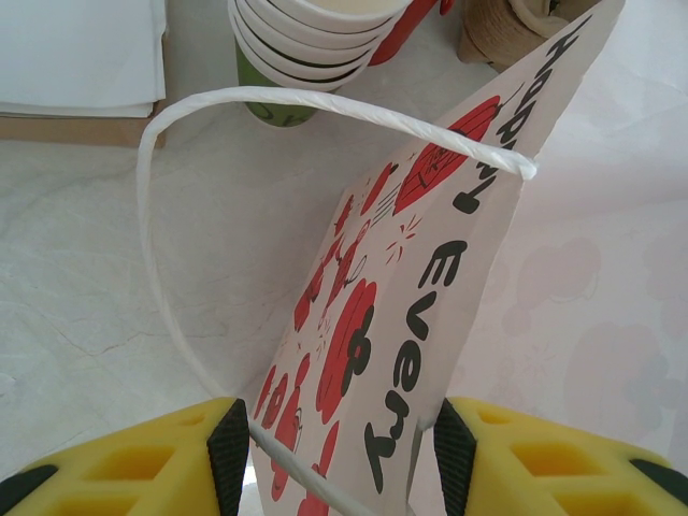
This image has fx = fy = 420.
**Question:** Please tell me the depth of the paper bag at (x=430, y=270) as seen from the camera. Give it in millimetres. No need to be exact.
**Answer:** 117 mm

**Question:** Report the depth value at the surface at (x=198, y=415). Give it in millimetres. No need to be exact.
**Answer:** 80 mm

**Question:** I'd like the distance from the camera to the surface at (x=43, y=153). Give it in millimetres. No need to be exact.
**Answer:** 297 mm

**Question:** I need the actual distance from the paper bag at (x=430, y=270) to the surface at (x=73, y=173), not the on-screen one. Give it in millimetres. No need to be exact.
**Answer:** 292 mm

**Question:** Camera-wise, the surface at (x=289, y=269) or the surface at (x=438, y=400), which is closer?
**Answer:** The surface at (x=438, y=400)

